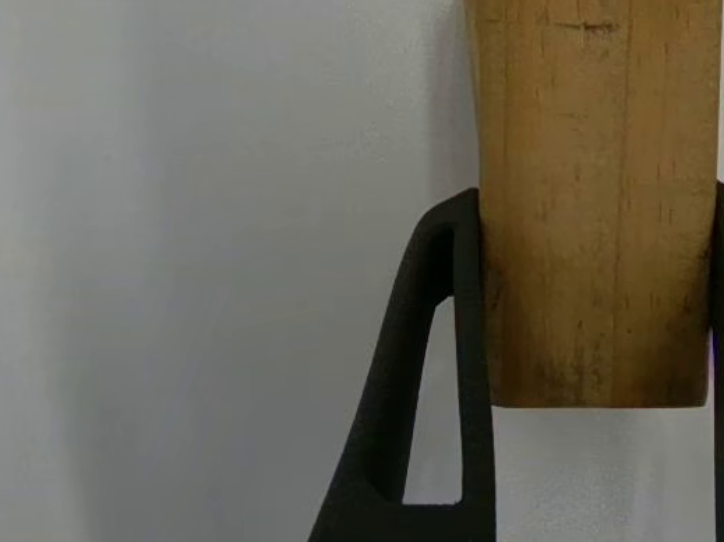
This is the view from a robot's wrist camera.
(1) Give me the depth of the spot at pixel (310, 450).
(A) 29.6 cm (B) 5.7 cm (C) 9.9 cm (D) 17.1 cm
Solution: D
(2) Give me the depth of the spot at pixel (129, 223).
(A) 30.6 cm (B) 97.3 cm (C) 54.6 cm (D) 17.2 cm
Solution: D
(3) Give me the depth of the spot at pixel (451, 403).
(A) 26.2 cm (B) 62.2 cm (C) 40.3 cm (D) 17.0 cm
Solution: D
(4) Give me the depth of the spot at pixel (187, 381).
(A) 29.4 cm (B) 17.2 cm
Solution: B
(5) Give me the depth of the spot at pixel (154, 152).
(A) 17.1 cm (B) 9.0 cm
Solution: A
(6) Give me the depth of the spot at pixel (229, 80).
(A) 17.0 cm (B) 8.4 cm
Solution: A
